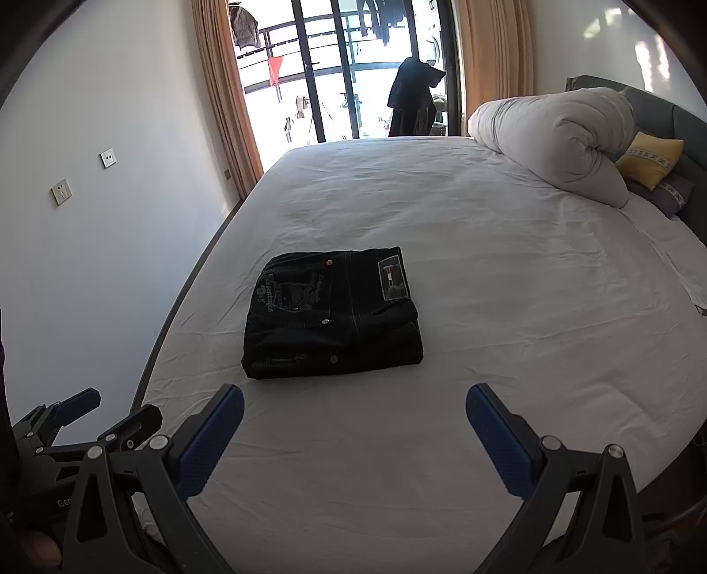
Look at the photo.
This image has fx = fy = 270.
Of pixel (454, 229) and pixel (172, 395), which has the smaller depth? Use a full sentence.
Of pixel (454, 229) and pixel (172, 395), the lower depth value goes to pixel (172, 395).
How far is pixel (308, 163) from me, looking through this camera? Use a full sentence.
In this image, the depth of pixel (308, 163) is roughly 1.073 m.
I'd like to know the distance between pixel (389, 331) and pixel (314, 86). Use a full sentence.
The direct distance between pixel (389, 331) and pixel (314, 86) works out to 2.901 m.
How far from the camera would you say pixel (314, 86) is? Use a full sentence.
The camera is separated from pixel (314, 86) by 2.114 m.
